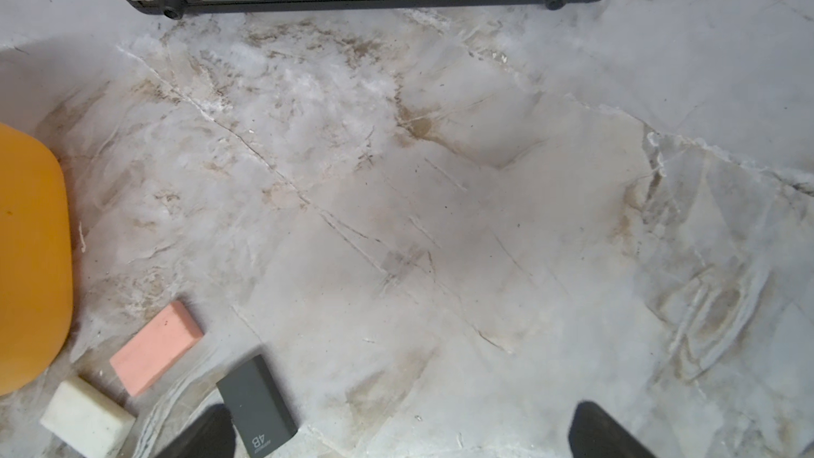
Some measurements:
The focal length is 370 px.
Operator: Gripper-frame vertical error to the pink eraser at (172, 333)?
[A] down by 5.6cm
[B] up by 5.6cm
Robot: A
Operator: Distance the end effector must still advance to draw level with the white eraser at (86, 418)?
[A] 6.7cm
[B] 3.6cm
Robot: A
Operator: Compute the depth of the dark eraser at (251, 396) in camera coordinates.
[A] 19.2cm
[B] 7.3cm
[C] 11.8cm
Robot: A
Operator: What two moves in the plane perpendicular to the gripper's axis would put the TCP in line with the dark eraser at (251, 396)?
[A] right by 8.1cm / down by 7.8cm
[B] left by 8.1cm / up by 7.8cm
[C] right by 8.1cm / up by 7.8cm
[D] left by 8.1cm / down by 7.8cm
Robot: D
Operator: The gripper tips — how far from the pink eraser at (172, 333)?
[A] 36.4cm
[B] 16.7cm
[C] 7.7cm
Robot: B
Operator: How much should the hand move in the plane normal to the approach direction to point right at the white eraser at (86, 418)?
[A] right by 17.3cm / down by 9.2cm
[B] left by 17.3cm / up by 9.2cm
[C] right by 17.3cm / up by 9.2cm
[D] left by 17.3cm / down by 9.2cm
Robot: D
